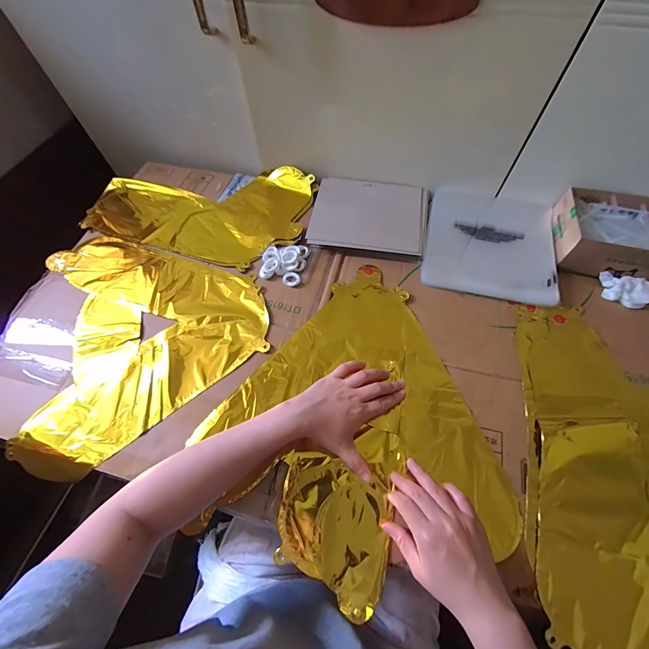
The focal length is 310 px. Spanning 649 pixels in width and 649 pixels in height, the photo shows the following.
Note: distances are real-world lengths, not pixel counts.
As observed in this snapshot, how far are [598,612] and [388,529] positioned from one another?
21.7 centimetres

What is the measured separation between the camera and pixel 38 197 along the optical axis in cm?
84.1

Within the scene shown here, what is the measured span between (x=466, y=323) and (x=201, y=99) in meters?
1.053

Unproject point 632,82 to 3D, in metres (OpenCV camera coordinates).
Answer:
(0.482, -0.379, 0.491)

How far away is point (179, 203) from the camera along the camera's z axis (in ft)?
2.027

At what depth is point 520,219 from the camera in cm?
56.0

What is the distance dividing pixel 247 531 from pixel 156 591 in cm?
44.7

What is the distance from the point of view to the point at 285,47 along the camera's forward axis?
0.485 meters

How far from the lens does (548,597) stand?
32.4 centimetres

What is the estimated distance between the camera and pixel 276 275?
52.4 cm

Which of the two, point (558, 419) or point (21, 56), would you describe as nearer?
point (558, 419)

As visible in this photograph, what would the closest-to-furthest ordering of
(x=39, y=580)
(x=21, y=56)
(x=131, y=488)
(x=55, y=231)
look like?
(x=39, y=580), (x=131, y=488), (x=21, y=56), (x=55, y=231)

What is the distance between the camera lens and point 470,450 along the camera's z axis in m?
0.391

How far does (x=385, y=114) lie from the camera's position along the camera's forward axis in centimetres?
60.9

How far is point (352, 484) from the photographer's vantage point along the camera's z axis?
377mm

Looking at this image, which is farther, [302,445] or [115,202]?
[115,202]

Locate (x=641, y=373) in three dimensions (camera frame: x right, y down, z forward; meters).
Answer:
(0.436, 0.067, 0.432)

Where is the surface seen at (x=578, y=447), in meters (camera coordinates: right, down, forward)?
(0.309, 0.149, 0.380)

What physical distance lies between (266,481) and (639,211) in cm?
72.7

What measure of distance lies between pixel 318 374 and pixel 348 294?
0.465 feet

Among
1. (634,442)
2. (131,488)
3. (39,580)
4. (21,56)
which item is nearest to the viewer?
(39,580)

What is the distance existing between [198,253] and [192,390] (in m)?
0.249

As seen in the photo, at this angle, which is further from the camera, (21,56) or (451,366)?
(21,56)
